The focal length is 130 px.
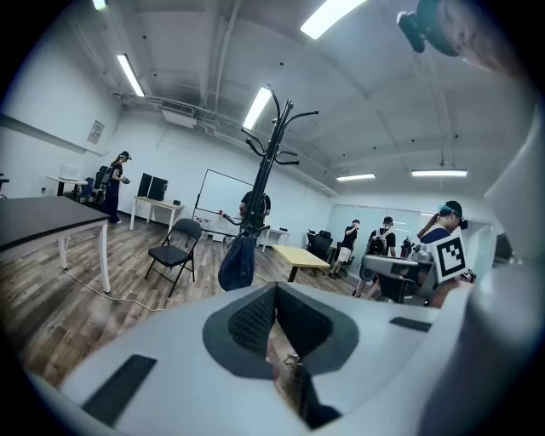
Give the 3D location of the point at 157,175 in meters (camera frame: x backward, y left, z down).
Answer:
(-2.631, 3.073, -1.120)

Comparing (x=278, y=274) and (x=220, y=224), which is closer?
(x=278, y=274)

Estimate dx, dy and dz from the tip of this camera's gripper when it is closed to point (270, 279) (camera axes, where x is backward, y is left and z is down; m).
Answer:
(-2.174, 0.061, 1.113)

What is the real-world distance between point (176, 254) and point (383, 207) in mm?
4838

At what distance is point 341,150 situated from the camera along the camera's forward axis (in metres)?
3.389

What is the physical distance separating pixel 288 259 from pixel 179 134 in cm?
410.8

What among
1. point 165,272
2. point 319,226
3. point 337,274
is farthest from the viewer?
point 319,226

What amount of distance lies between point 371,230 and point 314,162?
105.66 inches

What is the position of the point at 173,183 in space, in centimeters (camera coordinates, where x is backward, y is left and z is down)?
(-285.0, 264.7, -91.7)

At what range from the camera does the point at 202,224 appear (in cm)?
317.5

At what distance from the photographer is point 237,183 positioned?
9.411 feet

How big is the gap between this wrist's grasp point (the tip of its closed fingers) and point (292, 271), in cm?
170.1

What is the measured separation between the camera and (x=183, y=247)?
2302 millimetres

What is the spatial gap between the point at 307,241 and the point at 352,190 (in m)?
2.569

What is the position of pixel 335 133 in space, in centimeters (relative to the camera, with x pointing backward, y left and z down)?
(-280.7, -163.9, -221.9)

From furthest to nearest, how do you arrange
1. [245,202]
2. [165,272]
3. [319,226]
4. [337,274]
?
[319,226]
[337,274]
[245,202]
[165,272]

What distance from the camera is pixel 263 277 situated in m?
2.306

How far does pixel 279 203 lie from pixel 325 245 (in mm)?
1902

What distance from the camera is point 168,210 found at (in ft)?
9.448

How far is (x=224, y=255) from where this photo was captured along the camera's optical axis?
8.906ft

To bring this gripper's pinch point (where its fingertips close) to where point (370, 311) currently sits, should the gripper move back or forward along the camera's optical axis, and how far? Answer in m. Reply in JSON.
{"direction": "back", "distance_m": 0.054}

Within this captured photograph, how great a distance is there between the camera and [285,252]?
161.5 centimetres

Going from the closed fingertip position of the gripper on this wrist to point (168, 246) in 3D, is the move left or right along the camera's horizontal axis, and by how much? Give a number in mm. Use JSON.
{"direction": "left", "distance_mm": 1309}

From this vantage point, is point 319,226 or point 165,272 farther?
point 319,226

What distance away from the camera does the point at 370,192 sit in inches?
142.23

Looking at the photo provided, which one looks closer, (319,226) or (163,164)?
(163,164)

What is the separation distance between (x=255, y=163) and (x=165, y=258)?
3367mm
